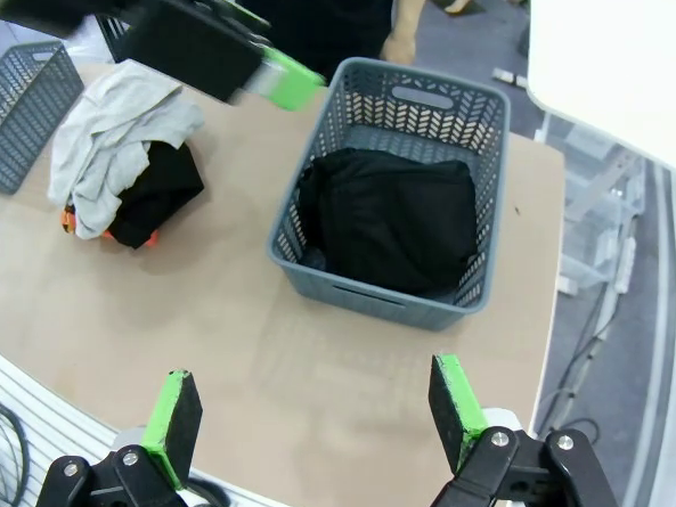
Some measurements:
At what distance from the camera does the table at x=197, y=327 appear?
Around 50.1 cm.
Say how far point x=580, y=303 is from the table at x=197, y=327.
Around 141.9 cm.
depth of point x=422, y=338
Around 48.7 cm.
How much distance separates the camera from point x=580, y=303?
Around 138.8 cm.
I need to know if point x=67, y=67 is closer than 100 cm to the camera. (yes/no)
Yes.
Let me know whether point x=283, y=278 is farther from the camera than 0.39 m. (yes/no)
Yes.
